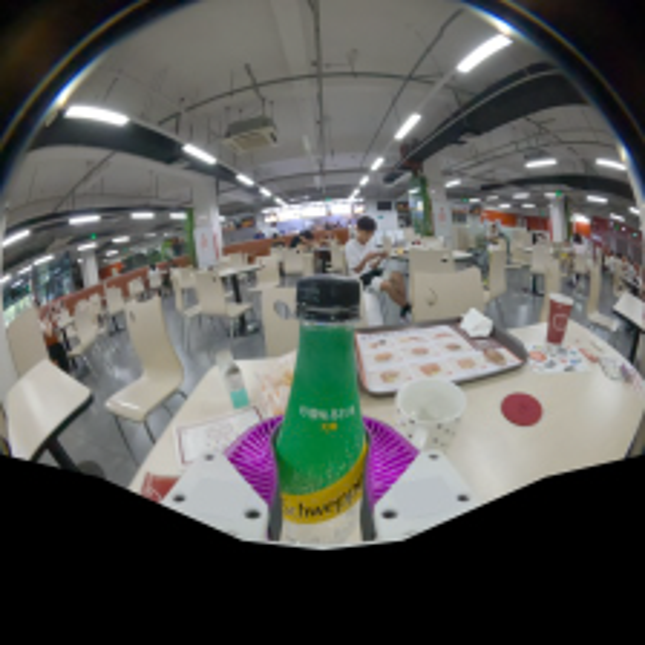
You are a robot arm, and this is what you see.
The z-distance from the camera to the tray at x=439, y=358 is 495 millimetres.
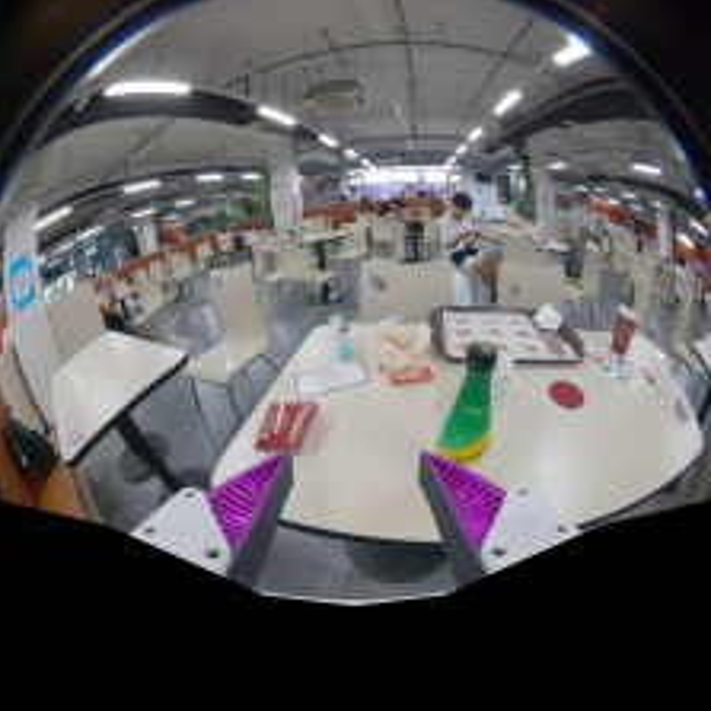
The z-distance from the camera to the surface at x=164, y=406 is 1632 millimetres.
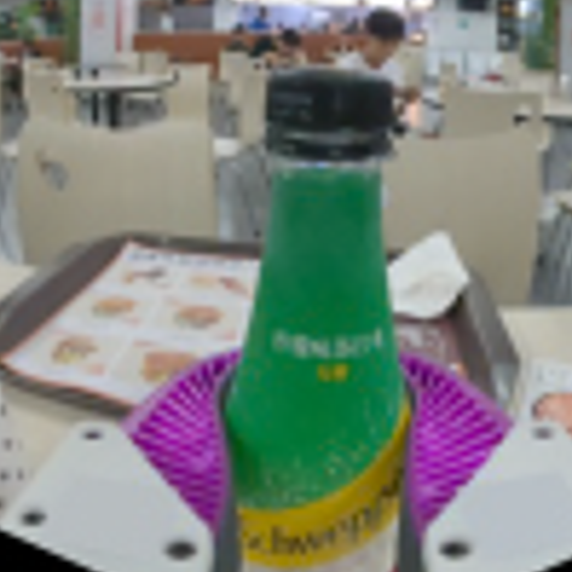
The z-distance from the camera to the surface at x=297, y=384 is 102 millimetres.
